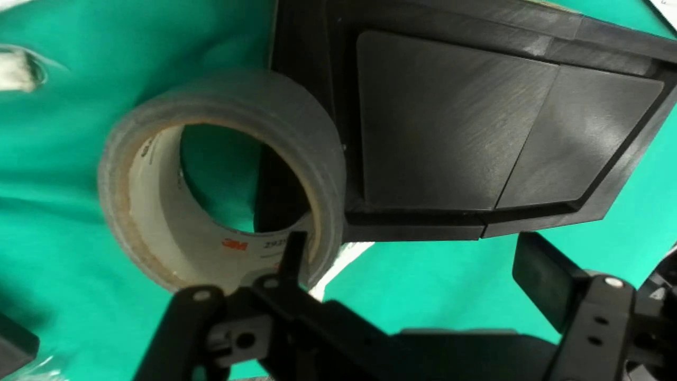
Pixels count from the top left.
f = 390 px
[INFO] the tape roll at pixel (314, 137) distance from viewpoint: 13.6 centimetres
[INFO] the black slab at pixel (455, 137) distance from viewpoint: 20.9 centimetres
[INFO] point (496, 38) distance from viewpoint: 19.3 centimetres
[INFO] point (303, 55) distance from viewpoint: 16.2 centimetres
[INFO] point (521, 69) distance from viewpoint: 20.3 centimetres
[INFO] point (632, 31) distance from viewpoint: 22.9 centimetres
